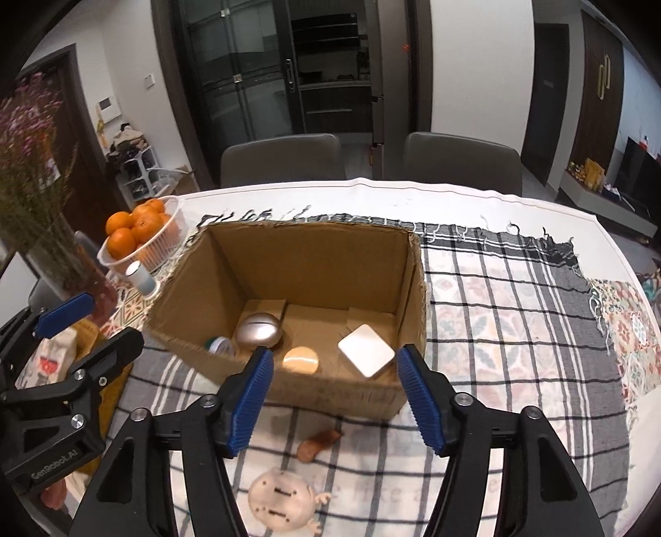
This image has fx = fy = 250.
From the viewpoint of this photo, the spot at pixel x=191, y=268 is 0.25 m away.
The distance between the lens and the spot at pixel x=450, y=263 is 0.40 m.
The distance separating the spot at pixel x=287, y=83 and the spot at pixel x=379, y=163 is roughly 0.84 m.
